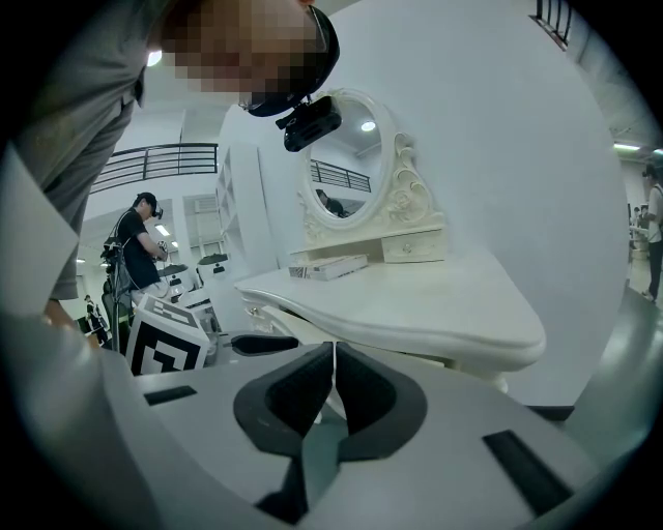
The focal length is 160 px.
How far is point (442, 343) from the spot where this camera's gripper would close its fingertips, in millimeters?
103

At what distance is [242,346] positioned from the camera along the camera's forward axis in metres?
0.176

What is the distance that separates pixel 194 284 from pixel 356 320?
9.527ft

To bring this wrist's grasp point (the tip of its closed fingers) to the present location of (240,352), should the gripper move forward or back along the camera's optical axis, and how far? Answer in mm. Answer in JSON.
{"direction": "forward", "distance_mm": 43}

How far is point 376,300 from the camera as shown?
21.9 cm

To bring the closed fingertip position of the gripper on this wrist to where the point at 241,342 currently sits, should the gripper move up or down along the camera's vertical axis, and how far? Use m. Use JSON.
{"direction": "down", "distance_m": 0.049}

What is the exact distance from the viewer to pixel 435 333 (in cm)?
11.9

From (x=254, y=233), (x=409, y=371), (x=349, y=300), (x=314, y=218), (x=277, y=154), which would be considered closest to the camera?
(x=409, y=371)

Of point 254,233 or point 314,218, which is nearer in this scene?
point 314,218

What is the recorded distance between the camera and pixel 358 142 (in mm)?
570

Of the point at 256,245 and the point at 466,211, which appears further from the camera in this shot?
the point at 256,245

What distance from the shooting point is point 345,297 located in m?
0.255

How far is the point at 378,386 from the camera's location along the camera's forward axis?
0.065 metres

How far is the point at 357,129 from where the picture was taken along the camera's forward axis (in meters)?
0.551

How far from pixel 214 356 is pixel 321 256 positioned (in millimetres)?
572

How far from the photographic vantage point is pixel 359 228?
0.629 m

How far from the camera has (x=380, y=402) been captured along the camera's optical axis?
6.2 cm

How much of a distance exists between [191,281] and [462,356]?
9.726 feet

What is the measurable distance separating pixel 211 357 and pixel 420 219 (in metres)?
0.572

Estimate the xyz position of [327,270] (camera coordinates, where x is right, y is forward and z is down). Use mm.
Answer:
(-15, 387, 15)

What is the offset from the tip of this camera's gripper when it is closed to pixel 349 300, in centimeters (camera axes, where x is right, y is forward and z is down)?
(3.1, 13.1, 0.3)

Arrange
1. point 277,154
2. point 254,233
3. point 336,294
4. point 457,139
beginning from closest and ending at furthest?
point 336,294 < point 457,139 < point 277,154 < point 254,233

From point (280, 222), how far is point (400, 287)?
1098 mm

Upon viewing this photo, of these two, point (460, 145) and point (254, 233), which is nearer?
point (460, 145)

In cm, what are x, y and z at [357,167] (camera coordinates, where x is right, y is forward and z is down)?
(10.4, 61.2, -42.4)

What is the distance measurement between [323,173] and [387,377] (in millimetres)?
867

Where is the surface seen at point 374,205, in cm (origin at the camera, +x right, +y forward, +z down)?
(15.1, 55.5, -22.2)
